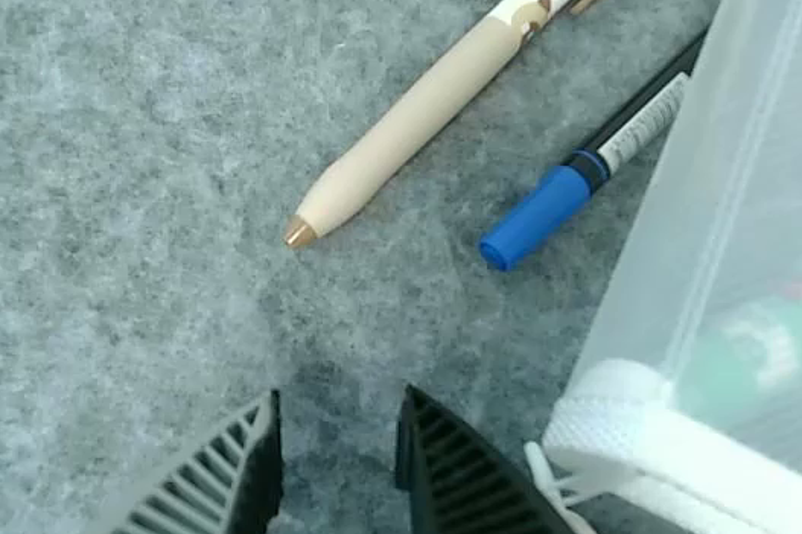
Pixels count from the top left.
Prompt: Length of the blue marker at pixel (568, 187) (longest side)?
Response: 2.3 in

